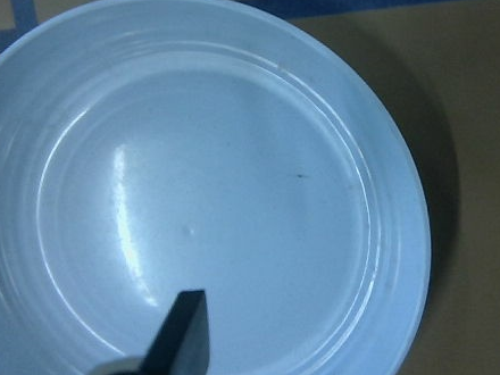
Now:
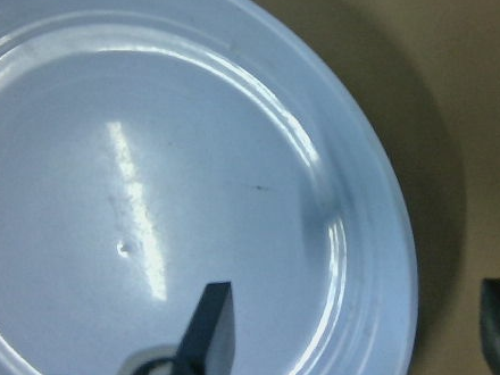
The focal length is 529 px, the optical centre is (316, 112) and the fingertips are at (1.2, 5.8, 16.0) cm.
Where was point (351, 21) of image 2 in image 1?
[369, 46]
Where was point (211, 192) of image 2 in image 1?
[262, 182]
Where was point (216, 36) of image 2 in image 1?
[267, 59]
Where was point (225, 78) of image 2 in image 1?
[274, 91]
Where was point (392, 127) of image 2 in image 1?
[403, 126]
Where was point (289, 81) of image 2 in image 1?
[326, 91]
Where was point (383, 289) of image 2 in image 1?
[402, 250]
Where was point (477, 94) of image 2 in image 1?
[464, 97]
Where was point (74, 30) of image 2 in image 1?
[151, 57]
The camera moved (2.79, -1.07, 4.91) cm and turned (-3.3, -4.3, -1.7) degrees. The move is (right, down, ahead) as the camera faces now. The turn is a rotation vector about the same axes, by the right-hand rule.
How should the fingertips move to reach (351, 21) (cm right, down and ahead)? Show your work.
In image 1: (369, 46)
Lens distortion: small
Corrected for the turn = (369, 46) rotated by (3.3, 4.3, 1.7) degrees = (413, 16)
Parallax in x = 413 - 351 = 62 px
Pixels from centre = 413 - 316 = 97 px
Depth = (focal length * move right - pixels from centre * move ahead) / parallax = (529 * 2.79 - 97 * 4.91) / 62 = (1475.91 - 476.27) / 62 = 999.64 / 62 = 16.1 cm
Right of the camera = (x - centre x) * depth / focal length = (351 - 316) * 16.1 / 529 = 1.1 cm
Down from the camera = (y - centre y) * depth / focal length = (21 - 112) * 16.1 / 529 = -2.8 cm
Offset = (right, down, depth) - fingertips = (1.1, -2.8, 16.1) - (1.2, 5.8, 16.0) = (-0.1, -8.6, 0.1) cm
Would the fingertips close on that exact spot? no
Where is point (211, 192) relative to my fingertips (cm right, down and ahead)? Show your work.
In image 1: (262, 182)
Lens distortion: small
Corrected for the turn = (262, 182) rotated by (3.3, 4.3, 1.7) degrees = (301, 150)
Parallax in x = 301 - 211 = 90 px
Pixels from centre = 301 - 316 = -15 px
Depth = (focal length * move right - pixels from centre * move ahead) / parallax = (529 * 2.79 - (-15) * 4.91) / 90 = (1475.91 - (-73.65)) / 90 = 1549.56 / 90 = 17.2 cm
Right of the camera = (x - centre x) * depth / focal length = (211 - 316) * 17.2 / 529 = -3.4 cm
Down from the camera = (y - centre y) * depth / focal length = (192 - 112) * 17.2 / 529 = 2.6 cm
Offset = (right, down, depth) - fingertips = (-3.4, 2.6, 17.2) - (1.2, 5.8, 16.0) = (-4.6, -3.2, 1.2) cm
Would the fingertips close on that exact spot? no
